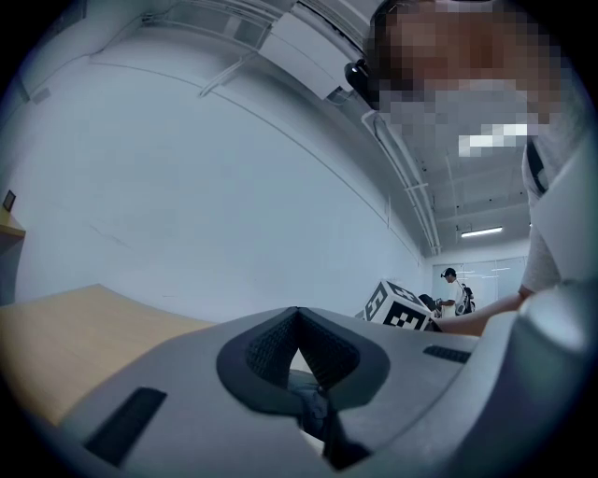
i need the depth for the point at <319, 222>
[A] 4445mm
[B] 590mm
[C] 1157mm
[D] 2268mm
C
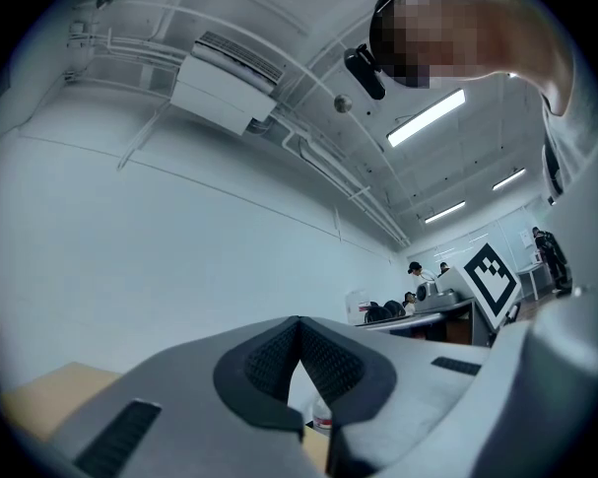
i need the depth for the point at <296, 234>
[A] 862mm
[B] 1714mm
B
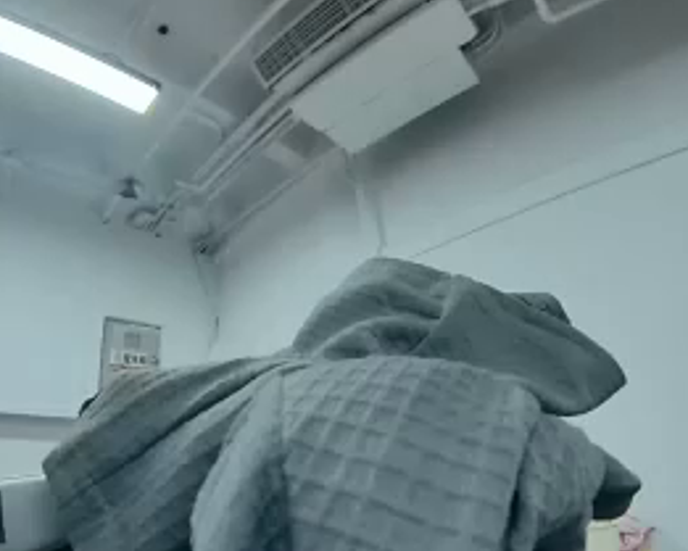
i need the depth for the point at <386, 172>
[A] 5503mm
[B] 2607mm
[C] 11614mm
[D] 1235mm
B
